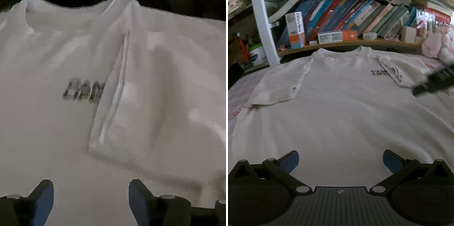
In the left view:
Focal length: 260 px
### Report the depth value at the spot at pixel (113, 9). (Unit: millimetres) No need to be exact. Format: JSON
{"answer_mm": 347}

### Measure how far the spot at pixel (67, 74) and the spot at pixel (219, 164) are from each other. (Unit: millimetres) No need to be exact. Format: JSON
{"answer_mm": 181}

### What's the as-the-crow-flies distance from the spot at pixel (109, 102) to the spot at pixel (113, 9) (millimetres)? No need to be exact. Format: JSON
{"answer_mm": 169}

